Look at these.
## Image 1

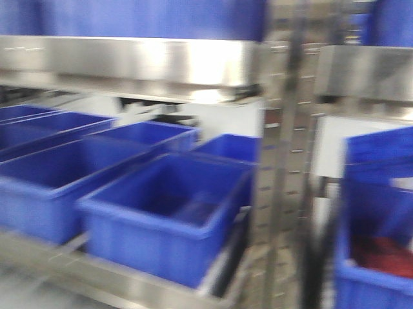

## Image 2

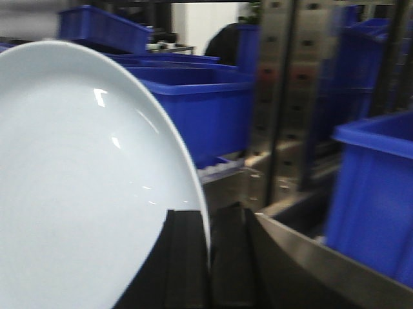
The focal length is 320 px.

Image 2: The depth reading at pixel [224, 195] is 63.4 centimeters.
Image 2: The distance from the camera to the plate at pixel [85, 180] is 17.1 centimeters.
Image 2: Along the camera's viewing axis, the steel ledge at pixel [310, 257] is 44.7 centimeters out.
